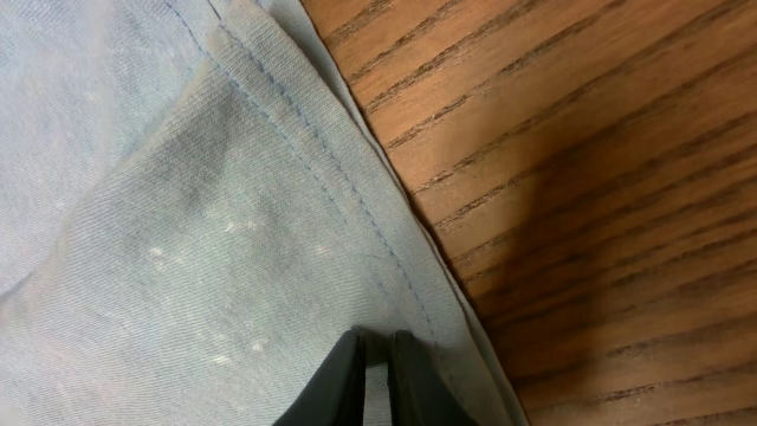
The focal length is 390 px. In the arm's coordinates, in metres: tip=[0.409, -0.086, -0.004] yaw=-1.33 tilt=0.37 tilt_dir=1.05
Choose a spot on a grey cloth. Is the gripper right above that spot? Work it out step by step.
Grey cloth: pixel (214, 236)
Where the gripper would land: (376, 347)
Offset right in the picture ≈ -0.046 m
Offset up in the picture ≈ 0.026 m
Picture right, in the arm's axes = (cos(yaw), sin(yaw)) = (cos(-1.33), sin(-1.33)) = (0.238, -0.971)
Picture up, in the arm's axes = (-sin(yaw), cos(yaw)) = (0.971, 0.238)
Move = offset right × picture right + offset up × picture up = -0.046 × (0.238, -0.971) + 0.026 × (0.971, 0.238) = (0.014, 0.051) m
Target = tip + move = (0.409, -0.086) + (0.014, 0.051) = (0.423, -0.035) m
Distance to move = √(0.014² + 0.051²) = 0.053 m
Lined up (within 0.02 m)? 0.053 ≥ 0.02, so no
